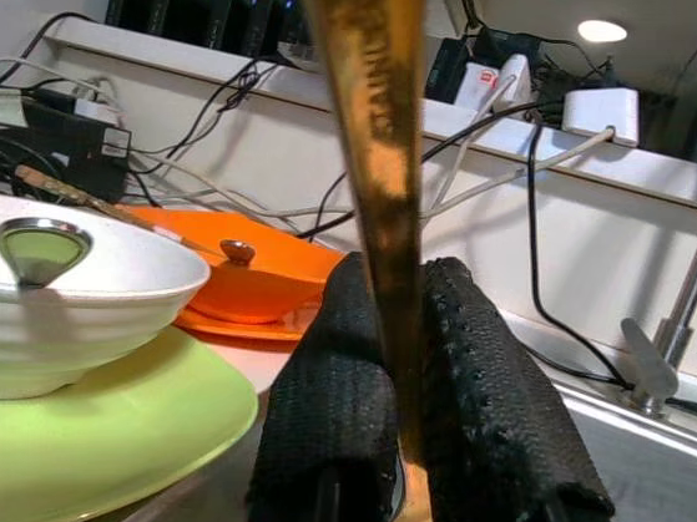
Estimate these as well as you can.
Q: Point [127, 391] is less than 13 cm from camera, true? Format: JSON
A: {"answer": false}
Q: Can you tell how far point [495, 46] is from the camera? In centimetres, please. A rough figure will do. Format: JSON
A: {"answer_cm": 58}
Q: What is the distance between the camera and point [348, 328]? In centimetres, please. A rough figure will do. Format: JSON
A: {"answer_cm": 7}
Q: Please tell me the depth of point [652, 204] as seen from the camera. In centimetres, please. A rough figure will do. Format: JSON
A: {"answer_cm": 51}
